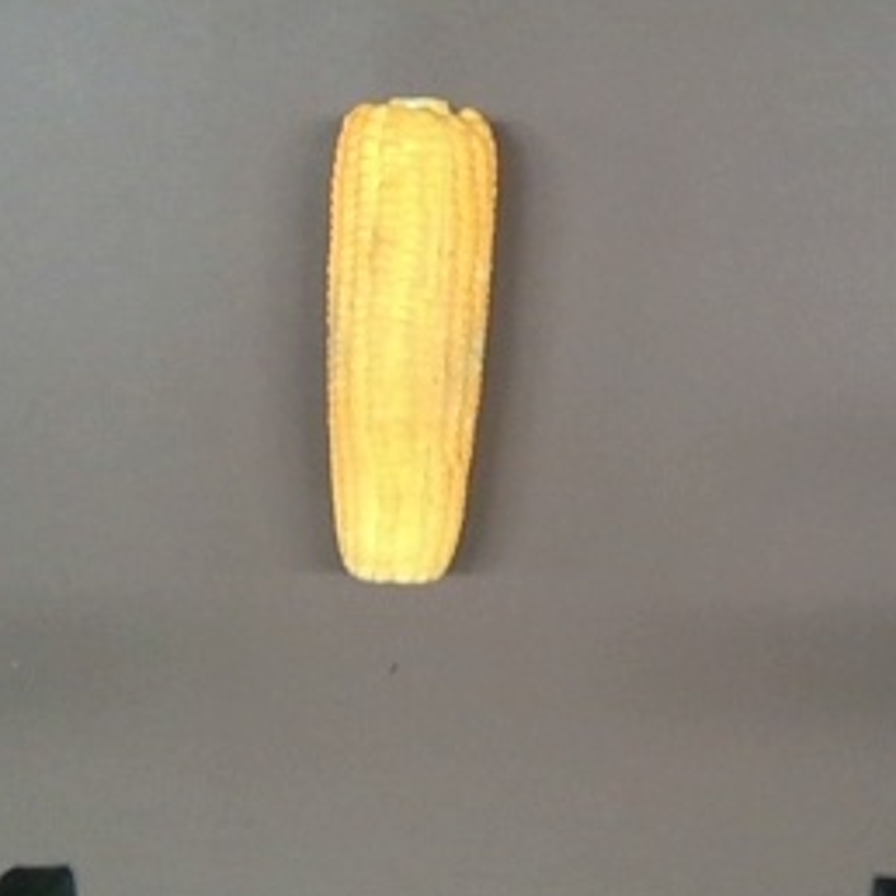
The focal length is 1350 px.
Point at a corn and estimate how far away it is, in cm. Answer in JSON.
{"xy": [408, 345], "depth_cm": 41.4}
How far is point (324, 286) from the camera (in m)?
0.46
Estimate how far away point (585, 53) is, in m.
0.45
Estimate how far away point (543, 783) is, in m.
0.49
